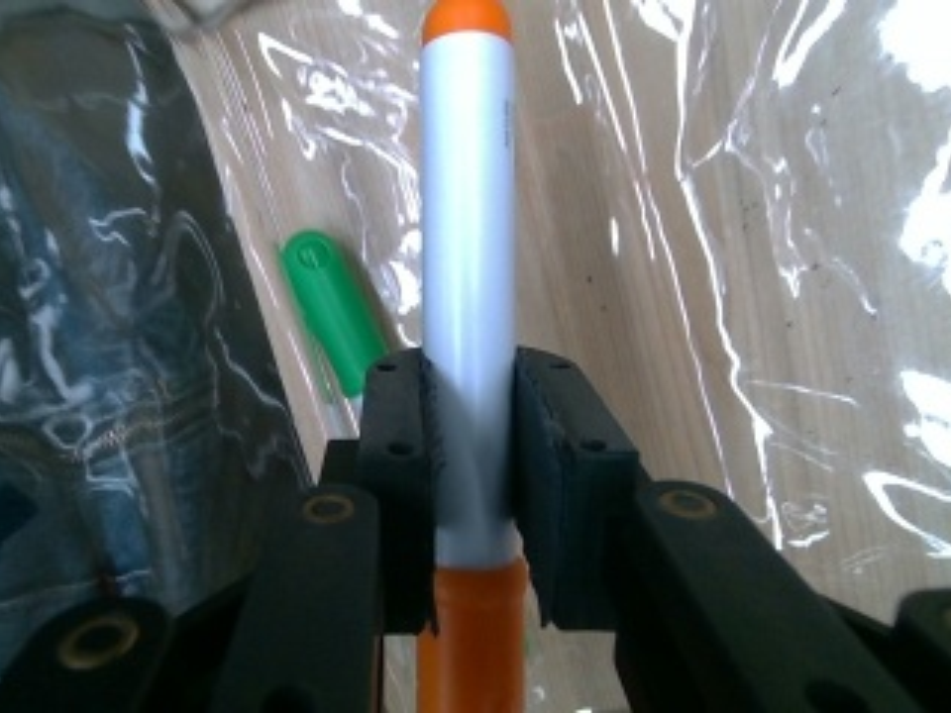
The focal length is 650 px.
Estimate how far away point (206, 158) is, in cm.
19.0
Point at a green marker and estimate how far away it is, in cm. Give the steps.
Position in the image: (331, 304)
Endpoints: (311, 329), (367, 301)
Span in pixels = √((367 - 311)² + (329 - 301)²) = 63 px
Actual span ≈ 1.7 cm
Depth = focal length × actual span / span in pixels = 650 × 1.7 / 63 = 17.5 cm
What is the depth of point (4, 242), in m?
0.221
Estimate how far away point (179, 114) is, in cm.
18.8
